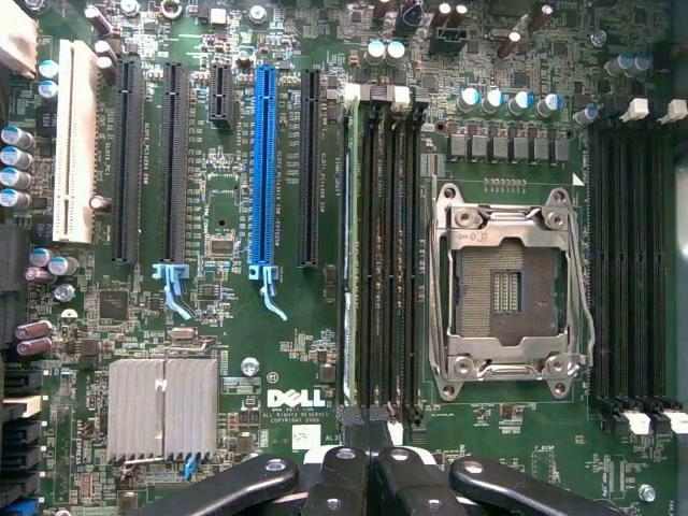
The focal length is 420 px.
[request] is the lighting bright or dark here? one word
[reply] Bright
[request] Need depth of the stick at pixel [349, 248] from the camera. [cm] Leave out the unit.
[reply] 19
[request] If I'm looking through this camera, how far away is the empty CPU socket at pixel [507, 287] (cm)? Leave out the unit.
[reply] 20
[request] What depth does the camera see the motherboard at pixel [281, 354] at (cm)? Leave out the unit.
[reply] 20
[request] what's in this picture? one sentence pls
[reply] A top-down view of a green Dell motherboard with expansion slots, memory slots, a silver heatsink and a metal-framed CPU socket, with a black gripper at the bottom edge.
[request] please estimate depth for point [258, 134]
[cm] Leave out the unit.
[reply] 19
